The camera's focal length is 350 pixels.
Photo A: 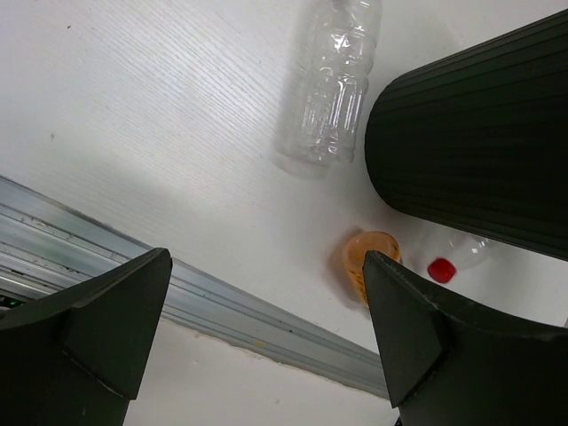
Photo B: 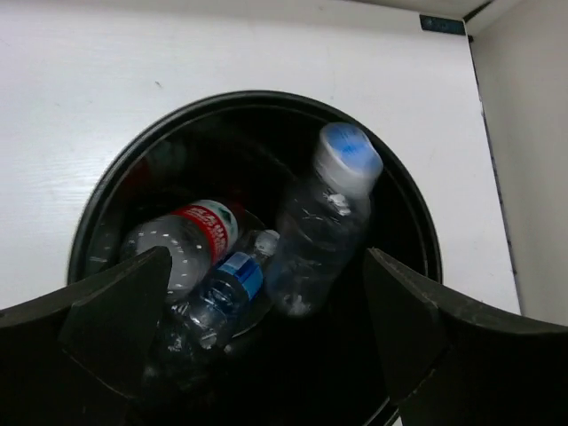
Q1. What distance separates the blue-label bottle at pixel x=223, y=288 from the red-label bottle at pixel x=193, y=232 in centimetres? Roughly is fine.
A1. Going straight from the blue-label bottle at pixel x=223, y=288 to the red-label bottle at pixel x=193, y=232 covers 7 centimeters.

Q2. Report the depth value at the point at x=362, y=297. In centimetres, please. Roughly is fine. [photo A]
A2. Relative to the camera, the point at x=362, y=297 sits at a depth of 40 centimeters.

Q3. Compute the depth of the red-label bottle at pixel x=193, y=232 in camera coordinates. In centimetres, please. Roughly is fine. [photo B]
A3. From where the picture was taken, the red-label bottle at pixel x=193, y=232 is about 27 centimeters away.

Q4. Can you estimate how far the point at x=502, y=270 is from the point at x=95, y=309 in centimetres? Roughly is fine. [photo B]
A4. Between the point at x=95, y=309 and the point at x=502, y=270, the distance is 71 centimeters.

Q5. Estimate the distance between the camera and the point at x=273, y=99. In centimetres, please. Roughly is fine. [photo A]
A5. The estimated depth of the point at x=273, y=99 from the camera is 36 centimeters.

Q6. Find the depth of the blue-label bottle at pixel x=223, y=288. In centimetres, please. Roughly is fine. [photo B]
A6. The depth at the blue-label bottle at pixel x=223, y=288 is 32 centimeters.

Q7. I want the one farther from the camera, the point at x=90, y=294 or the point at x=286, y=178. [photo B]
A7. Comparing the point at x=90, y=294 with the point at x=286, y=178, the object at greater depth is the point at x=286, y=178.

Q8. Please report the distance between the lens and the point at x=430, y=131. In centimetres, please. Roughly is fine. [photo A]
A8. The point at x=430, y=131 has a depth from the camera of 32 centimeters.

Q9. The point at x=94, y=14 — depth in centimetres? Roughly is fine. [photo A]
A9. The depth at the point at x=94, y=14 is 28 centimeters.

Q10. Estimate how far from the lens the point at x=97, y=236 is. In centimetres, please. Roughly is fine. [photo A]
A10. The camera's distance to the point at x=97, y=236 comes out to 31 centimeters.

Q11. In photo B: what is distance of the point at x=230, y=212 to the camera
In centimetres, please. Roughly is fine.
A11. The photo places the point at x=230, y=212 at a depth of 35 centimeters.

